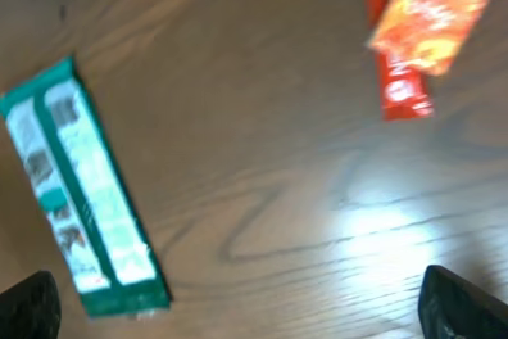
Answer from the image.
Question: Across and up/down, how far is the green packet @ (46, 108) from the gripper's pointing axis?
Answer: Left 21.3 centimeters, then down 7.9 centimeters.

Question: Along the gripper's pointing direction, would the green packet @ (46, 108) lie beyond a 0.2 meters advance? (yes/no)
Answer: Yes.

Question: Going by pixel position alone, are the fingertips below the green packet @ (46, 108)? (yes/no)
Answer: Yes.

